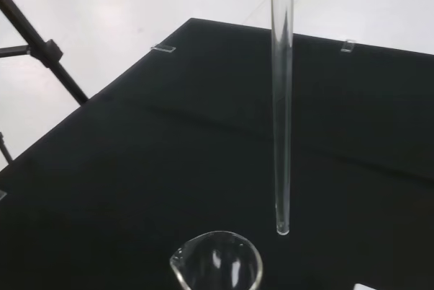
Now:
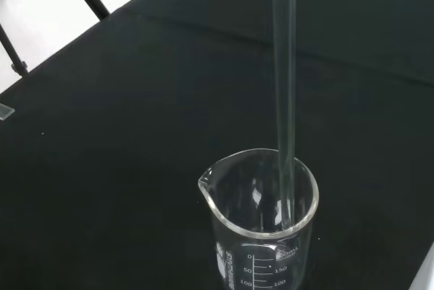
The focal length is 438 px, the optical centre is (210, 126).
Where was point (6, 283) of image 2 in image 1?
out of view
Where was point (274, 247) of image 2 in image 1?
out of view
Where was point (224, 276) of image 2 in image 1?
out of view
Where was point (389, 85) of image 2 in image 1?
[324, 162]
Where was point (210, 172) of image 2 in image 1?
[180, 252]
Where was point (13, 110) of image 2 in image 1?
[5, 193]
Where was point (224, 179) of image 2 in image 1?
[191, 255]
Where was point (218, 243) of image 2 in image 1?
out of view
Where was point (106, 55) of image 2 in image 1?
[86, 139]
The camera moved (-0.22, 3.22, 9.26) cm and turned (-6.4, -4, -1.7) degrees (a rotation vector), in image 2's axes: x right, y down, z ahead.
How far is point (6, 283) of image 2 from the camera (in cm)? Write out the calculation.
In image 1: out of view, so can't triangulate
Estimated depth ≈ 33.6 cm
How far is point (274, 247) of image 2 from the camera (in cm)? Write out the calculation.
In image 1: out of view, so can't triangulate
Estimated depth ≈ 25.4 cm
